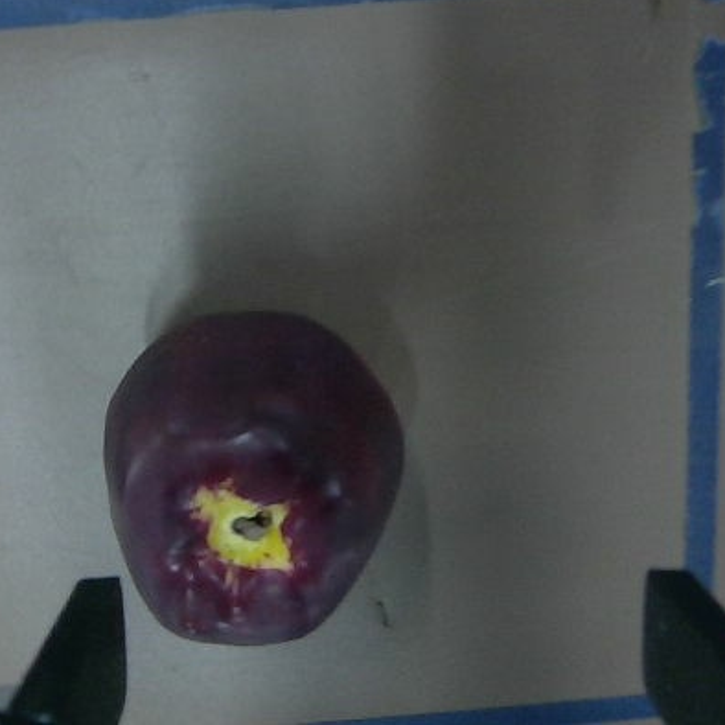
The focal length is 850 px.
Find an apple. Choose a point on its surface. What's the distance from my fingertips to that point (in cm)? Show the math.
Where the fingertips would meet: at (378, 592), depth ≈ 16.0 cm
Apple: at (253, 444), depth ≈ 18.2 cm
Ahead = object depth − fingertip depth = 18.2 − 16.0 = 2.2 cm
Right of the fingertips ≈ -2.5 cm
Down from the fingertips ≈ -2.4 cm
Distance = √(ahead² + right² + down²) = √(2.2² + (-2.5)² + (-2.4)²) = 4.1 cm
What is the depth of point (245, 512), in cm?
18.2
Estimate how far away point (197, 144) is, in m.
0.236
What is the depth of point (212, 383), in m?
0.191
